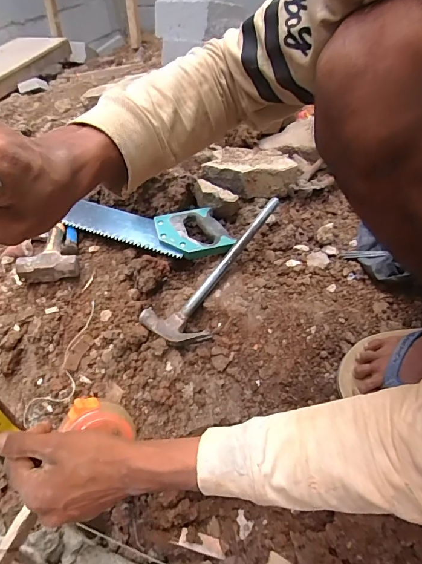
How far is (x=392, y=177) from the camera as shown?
0.291 m

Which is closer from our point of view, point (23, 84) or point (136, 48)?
point (23, 84)

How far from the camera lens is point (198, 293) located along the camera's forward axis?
0.623 meters

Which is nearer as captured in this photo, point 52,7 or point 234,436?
point 234,436

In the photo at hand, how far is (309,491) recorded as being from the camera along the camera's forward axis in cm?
30.3

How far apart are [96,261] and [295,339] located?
1.283ft

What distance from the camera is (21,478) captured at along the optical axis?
0.325 meters

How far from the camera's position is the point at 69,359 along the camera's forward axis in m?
0.603

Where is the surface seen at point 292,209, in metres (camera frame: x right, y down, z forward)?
(0.167, -0.148, 0.768)

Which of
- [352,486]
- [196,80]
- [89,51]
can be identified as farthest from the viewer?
[89,51]

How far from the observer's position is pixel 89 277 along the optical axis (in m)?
0.686

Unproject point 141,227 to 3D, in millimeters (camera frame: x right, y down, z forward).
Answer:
(-135, -105, 718)

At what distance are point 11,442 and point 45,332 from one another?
1.063ft

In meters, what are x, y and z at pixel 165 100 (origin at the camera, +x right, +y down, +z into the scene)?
(-0.042, -0.168, 0.346)

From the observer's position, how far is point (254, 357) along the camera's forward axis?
58.1 cm

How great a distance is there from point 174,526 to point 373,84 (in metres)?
0.608

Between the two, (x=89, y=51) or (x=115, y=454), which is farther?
(x=89, y=51)

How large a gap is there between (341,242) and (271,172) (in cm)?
19.5

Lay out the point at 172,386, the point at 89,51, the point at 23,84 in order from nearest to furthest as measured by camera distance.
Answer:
the point at 172,386, the point at 23,84, the point at 89,51

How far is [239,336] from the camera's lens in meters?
0.595

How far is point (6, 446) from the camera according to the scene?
328 mm

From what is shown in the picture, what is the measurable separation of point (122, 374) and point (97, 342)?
7.4 centimetres

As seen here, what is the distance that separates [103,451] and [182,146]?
11.66 inches
